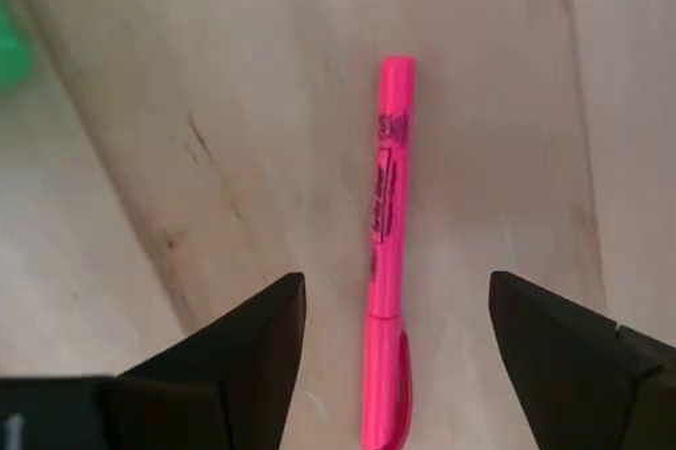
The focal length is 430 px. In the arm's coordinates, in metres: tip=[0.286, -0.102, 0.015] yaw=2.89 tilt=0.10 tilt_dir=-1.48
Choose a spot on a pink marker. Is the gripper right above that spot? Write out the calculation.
Pink marker: pixel (386, 229)
Going straight down, the gripper lands at: (398, 261)
Error right in the picture ≈ -0.004 m
Error up in the picture ≈ 0.010 m
Picture right, in the arm's axes = (cos(yaw), sin(yaw)) = (cos(2.89), sin(2.89)) = (-0.969, 0.249)
Picture up, in the arm's axes = (-sin(yaw), cos(yaw)) = (-0.249, -0.969)
Move = error right × picture right + error up × picture up = -0.004 × (-0.969, 0.249) + 0.010 × (-0.249, -0.969) = (0.001, -0.011) m
Goal = tip + move = (0.286, -0.102) + (0.001, -0.011) = (0.287, -0.113) m
Distance to move = √(0.001² + (-0.011)²) = 0.011 m
Lined up (within 0.02 m)? 0.011 < 0.02, so yes
